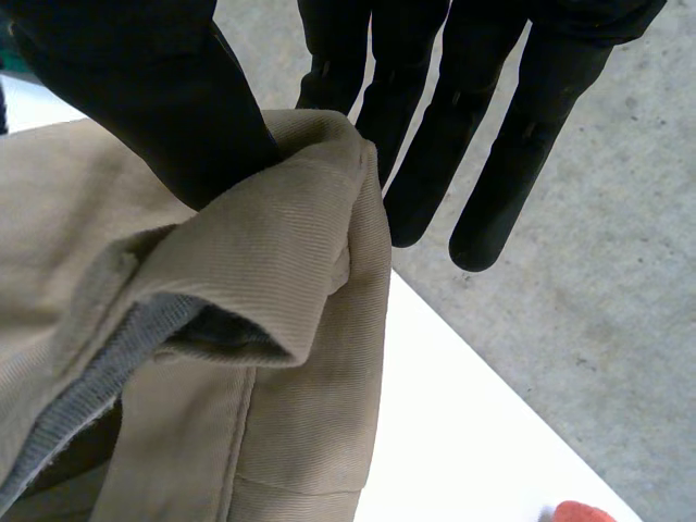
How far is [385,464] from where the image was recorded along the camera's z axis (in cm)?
37.2

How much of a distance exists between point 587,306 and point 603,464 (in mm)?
237

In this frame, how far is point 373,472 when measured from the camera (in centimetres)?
35.8

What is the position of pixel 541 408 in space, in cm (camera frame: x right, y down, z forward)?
(30.2, 23.2, 65.3)

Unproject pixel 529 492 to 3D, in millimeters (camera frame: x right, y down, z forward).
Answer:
(207, 263, 475)

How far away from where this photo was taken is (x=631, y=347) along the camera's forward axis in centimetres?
58.8

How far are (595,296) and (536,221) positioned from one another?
133 millimetres

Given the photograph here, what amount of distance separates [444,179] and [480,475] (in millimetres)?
412

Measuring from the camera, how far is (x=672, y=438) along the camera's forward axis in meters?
0.577

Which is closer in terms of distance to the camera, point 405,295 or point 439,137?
point 439,137

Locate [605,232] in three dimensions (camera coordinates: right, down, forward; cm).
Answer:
(36.0, -3.5, 58.7)

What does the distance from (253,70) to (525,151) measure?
0.828m

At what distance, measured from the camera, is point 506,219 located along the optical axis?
0.124 meters

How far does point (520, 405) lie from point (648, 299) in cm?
23.1

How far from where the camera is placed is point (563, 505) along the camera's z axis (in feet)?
1.398

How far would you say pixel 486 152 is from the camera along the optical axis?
650 millimetres

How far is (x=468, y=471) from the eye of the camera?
0.435 m

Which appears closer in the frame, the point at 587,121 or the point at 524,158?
the point at 524,158

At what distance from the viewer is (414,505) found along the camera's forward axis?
14.07 inches

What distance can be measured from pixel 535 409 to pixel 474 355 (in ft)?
0.397

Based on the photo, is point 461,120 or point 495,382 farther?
point 495,382
